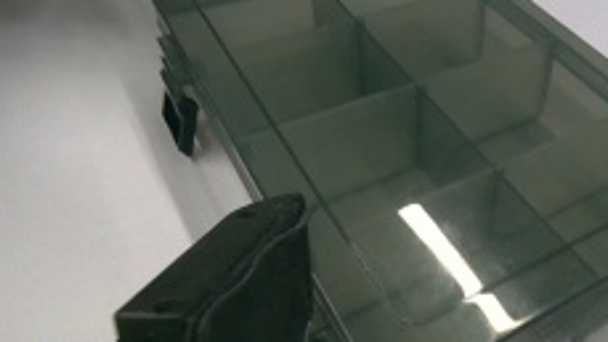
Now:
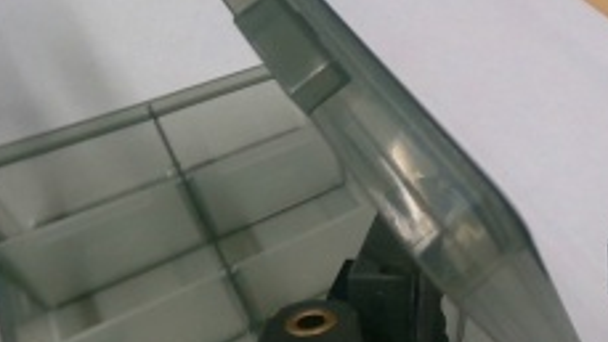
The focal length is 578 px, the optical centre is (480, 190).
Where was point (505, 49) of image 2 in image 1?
out of view
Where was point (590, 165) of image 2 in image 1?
out of view
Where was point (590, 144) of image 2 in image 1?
out of view
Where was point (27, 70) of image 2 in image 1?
out of view
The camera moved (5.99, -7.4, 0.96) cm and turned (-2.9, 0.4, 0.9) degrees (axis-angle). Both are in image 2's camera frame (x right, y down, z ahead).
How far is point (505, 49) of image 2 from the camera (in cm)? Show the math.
Match in image 1: out of view, so can't triangulate
Depth: about 35.0 cm
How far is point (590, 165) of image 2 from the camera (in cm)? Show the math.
Match in image 1: out of view, so can't triangulate
Depth: about 29.3 cm
